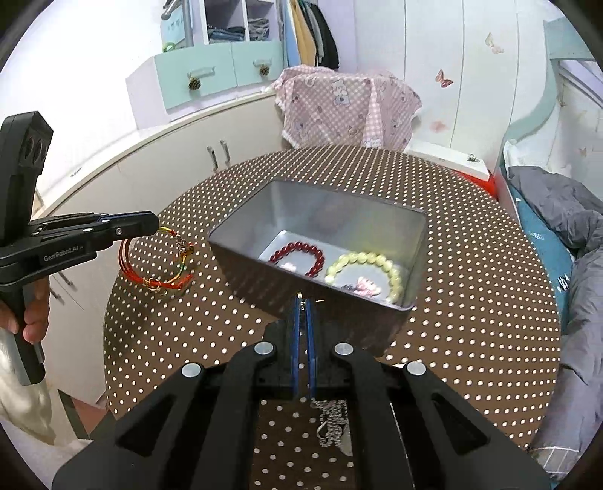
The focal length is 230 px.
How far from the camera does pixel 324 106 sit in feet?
3.051

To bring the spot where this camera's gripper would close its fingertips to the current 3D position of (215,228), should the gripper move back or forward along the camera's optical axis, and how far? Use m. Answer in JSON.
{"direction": "forward", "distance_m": 0.035}

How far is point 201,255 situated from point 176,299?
6.0 centimetres

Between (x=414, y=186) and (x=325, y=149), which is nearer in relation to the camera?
(x=414, y=186)

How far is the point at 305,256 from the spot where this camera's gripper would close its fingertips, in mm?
102

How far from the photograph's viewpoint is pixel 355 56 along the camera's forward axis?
3.798 feet

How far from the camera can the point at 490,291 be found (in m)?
0.173

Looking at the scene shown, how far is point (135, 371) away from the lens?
0.142 meters

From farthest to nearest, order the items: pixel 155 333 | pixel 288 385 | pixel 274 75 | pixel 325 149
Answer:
pixel 274 75 > pixel 325 149 > pixel 155 333 > pixel 288 385

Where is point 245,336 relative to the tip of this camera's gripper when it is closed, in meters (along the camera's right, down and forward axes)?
(-0.044, 0.035, 0.042)

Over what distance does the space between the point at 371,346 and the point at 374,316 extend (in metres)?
0.040

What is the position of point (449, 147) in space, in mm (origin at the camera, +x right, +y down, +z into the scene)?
(1041, -689, 1281)

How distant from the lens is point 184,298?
7.87 inches

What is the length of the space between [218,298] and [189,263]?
0.214 ft

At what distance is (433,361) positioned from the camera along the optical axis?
0.139 meters

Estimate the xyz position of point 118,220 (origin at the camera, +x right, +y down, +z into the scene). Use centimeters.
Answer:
(-13.5, -1.8, 13.4)

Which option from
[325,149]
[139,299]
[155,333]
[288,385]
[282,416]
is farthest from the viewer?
[325,149]

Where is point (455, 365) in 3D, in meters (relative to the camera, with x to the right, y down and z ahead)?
(0.119, 0.092, 0.132)

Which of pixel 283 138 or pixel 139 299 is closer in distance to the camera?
pixel 139 299

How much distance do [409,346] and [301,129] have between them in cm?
113.6

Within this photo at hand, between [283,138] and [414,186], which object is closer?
[414,186]

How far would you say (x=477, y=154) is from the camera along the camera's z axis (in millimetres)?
1173

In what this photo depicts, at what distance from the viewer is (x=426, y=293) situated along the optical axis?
0.185 meters

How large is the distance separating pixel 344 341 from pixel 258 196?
0.497 feet

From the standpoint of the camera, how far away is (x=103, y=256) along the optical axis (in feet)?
1.742

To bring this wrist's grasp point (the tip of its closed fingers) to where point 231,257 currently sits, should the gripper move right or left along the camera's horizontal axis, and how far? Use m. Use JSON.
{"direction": "left", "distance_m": 0.048}

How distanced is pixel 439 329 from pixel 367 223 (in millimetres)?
111
